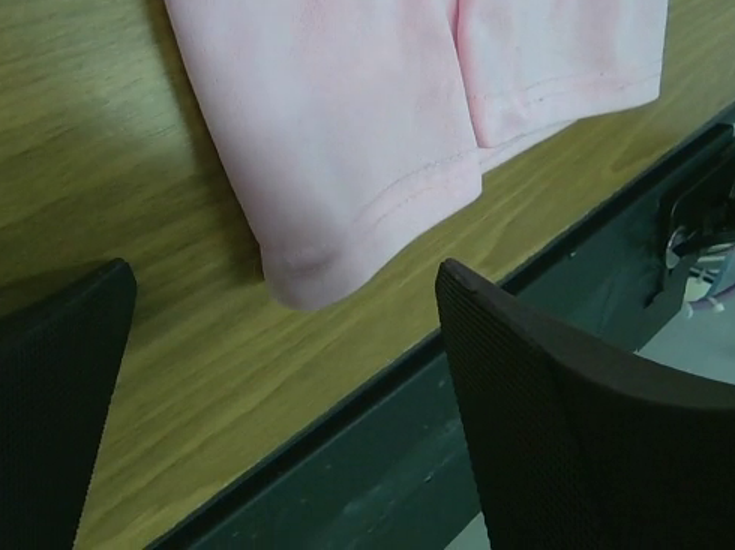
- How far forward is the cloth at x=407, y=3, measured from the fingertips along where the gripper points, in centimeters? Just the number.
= 7.8
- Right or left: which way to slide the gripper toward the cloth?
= right
